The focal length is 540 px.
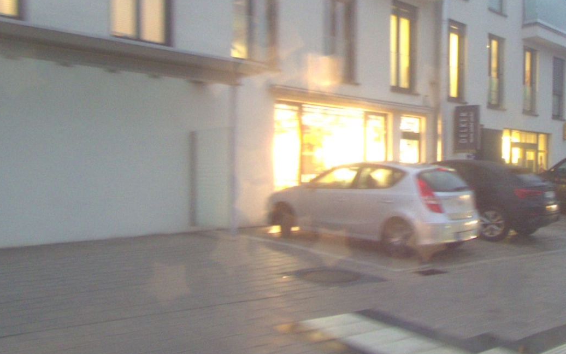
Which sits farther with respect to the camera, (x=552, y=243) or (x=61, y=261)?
(x=552, y=243)

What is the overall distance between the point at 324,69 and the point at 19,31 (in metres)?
7.18

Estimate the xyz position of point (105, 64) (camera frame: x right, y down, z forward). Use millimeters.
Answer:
(-2554, -1584, 8355)

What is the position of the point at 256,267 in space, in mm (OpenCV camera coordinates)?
(-337, 1168, 7306)

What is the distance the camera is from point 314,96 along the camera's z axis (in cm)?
1292

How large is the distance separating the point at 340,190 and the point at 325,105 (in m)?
4.79

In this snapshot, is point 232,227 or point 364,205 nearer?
point 364,205

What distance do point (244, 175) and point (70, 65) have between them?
12.7 ft

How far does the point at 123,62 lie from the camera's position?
8.59 metres

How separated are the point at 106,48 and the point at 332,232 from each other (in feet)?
14.7

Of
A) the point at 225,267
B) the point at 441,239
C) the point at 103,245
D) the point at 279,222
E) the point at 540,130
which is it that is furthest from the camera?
the point at 540,130

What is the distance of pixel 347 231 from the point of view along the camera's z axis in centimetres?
911

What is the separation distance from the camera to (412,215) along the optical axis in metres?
8.05

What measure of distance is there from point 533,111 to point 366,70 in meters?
9.53

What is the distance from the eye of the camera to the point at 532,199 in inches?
389

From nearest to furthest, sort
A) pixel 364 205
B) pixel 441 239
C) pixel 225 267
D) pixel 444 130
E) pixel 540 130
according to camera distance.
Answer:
pixel 225 267, pixel 441 239, pixel 364 205, pixel 444 130, pixel 540 130

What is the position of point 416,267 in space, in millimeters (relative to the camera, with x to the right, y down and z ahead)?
(1877, 1228, 7460)

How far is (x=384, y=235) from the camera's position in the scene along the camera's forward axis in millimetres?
8536

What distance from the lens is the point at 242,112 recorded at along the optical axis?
11705 mm

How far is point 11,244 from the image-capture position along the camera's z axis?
359 inches

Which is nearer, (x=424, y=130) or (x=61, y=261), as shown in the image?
(x=61, y=261)

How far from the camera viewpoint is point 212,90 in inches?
444

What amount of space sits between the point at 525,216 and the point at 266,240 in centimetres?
489
